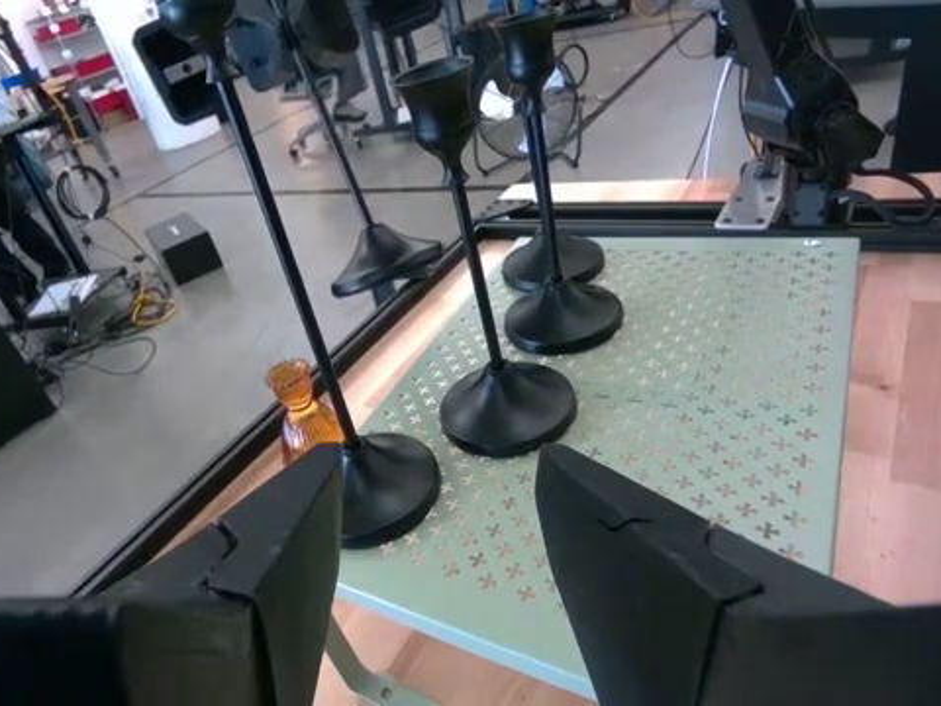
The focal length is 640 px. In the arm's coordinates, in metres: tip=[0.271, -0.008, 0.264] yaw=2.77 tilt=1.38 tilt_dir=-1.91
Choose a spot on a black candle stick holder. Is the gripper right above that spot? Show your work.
Black candle stick holder: at (389, 459)
Where the gripper would land: below the picture
Offset right in the picture ≈ -0.027 m
Offset up in the picture ≈ 0.142 m
Picture right, in the arm's axes = (cos(yaw), sin(yaw)) = (cos(2.77), sin(2.77)) = (-0.932, 0.363)
Picture up, in the arm's axes = (-sin(yaw), cos(yaw)) = (-0.363, -0.932)
Move = offset right × picture right + offset up × picture up = -0.027 × (-0.932, 0.363) + 0.142 × (-0.363, -0.932) = (-0.026, -0.142) m
Target = tip + move = (0.271, -0.008) + (-0.026, -0.142) = (0.245, -0.150) m
Length of the move = √((-0.026)² + (-0.142)²) = 0.144 m
Lined up (within 0.02 m)? 0.144 ≥ 0.02, so no
